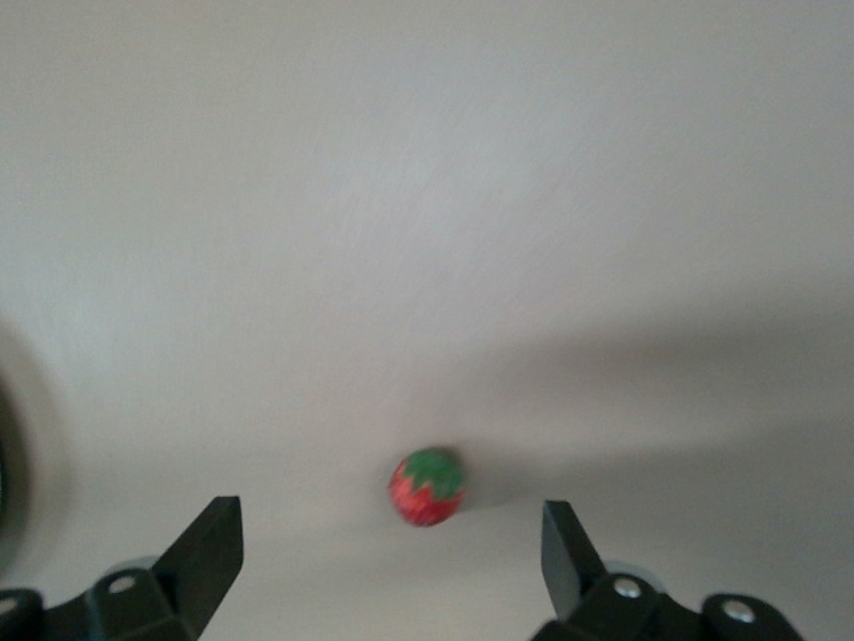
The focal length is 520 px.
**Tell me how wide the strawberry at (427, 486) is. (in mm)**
34 millimetres, roughly.

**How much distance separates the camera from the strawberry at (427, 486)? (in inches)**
The camera is 8.7 inches from the strawberry at (427, 486).

